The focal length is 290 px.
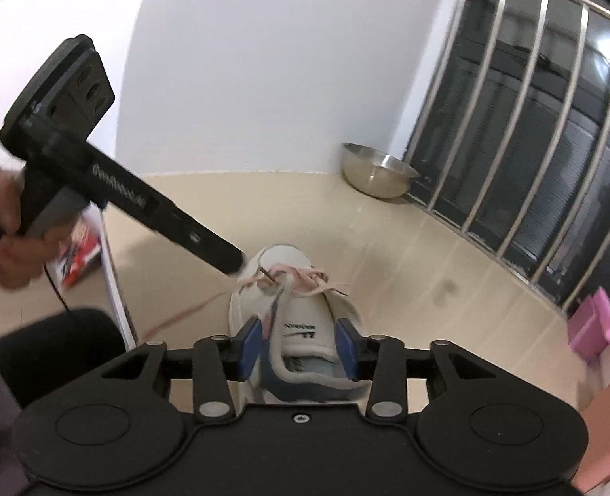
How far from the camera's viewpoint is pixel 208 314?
305 millimetres

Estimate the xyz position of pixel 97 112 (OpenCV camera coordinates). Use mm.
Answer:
(-143, -96, 153)

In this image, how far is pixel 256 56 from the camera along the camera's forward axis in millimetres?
527

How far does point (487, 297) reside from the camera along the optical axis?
52.7cm

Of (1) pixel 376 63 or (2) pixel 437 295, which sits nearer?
(2) pixel 437 295

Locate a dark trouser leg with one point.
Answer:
(56, 342)

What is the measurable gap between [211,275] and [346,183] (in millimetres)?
587

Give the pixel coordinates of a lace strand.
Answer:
(299, 279)

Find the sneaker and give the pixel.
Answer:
(301, 323)

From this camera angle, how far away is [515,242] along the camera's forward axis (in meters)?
0.689

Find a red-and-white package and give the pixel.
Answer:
(77, 251)

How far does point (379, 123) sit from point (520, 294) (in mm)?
666

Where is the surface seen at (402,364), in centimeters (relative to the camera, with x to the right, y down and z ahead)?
(2.8, 3.3, 7.6)

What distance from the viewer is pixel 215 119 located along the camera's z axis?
562 mm

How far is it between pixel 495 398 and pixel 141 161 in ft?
2.043

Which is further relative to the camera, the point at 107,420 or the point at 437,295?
the point at 437,295

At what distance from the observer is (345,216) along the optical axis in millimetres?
634

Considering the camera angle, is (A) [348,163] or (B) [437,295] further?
(A) [348,163]

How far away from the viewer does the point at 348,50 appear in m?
0.646

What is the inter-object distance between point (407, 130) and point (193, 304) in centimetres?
92.3

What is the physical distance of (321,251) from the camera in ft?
1.593
